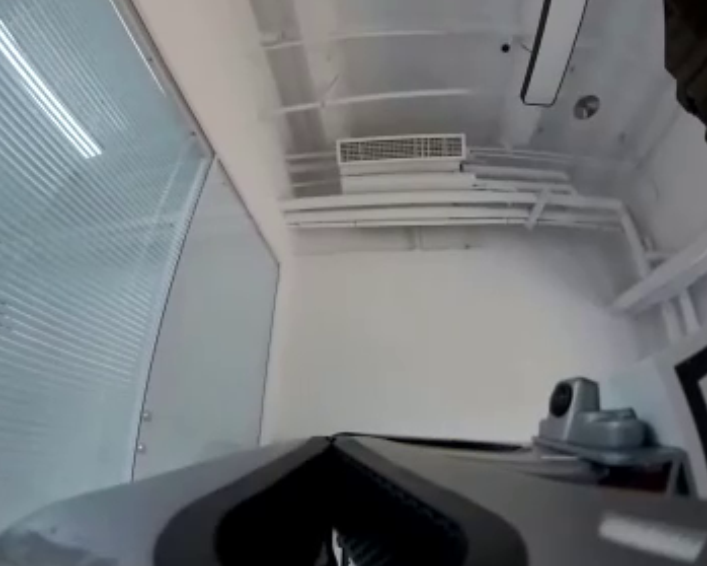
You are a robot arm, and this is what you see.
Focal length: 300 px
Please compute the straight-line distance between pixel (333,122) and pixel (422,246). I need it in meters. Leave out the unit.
1.33

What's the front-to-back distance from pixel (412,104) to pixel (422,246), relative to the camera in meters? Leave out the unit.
0.48

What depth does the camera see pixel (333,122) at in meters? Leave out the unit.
2.39

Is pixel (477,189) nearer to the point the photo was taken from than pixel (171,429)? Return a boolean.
False

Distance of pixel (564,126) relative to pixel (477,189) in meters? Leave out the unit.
1.07

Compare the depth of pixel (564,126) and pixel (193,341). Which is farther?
pixel (564,126)

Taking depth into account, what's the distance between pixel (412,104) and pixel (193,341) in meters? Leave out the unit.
2.32

